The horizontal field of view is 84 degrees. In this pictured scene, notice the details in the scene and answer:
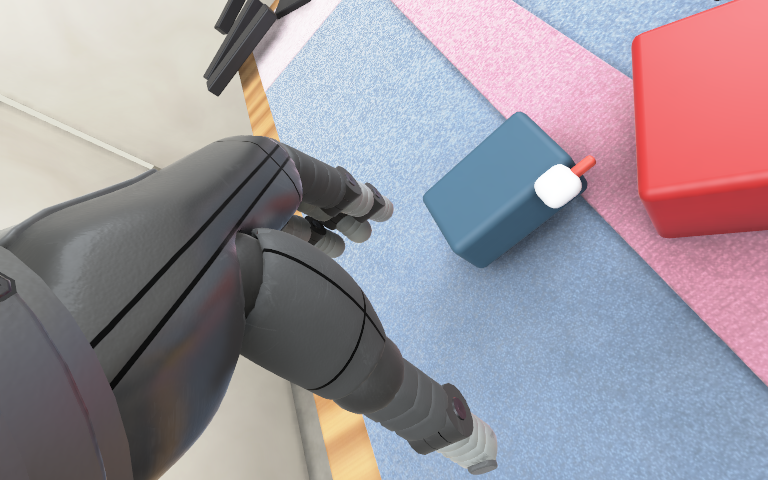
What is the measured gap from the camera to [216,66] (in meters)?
1.036

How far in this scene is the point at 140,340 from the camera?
0.053 m

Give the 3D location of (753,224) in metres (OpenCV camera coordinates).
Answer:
(0.246, -0.010, 0.283)

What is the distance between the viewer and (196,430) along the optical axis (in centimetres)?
6.2

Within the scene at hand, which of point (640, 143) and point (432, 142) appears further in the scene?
point (432, 142)

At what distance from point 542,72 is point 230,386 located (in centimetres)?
134.3

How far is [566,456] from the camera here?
0.321 meters

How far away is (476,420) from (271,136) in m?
0.802

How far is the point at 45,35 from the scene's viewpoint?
1389mm

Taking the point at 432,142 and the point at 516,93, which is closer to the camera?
the point at 516,93

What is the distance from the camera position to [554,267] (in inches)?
14.88

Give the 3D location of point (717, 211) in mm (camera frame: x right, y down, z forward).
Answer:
(215, -18, 274)

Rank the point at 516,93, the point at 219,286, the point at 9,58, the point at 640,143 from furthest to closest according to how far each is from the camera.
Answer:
the point at 9,58 → the point at 516,93 → the point at 640,143 → the point at 219,286

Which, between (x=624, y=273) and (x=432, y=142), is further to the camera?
(x=432, y=142)

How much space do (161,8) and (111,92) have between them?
37.4 cm

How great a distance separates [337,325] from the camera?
3.21 inches

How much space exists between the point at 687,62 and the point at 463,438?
0.307m

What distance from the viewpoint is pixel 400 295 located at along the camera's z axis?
0.479m

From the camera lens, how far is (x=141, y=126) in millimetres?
1696

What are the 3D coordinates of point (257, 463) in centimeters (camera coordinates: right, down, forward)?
(-38.6, 68.2, 129.4)

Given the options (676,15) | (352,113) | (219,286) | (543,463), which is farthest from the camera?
(352,113)

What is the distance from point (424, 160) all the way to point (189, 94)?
147.8 centimetres

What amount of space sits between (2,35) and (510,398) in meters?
1.832
